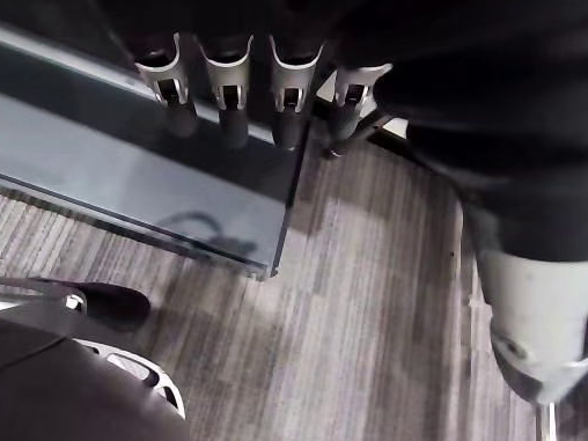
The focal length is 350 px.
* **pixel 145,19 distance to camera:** 0.08 m
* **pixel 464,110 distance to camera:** 0.06 m
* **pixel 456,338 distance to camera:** 0.73 m
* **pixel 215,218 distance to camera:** 0.46 m
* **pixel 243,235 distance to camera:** 0.47 m
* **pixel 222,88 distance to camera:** 0.13 m
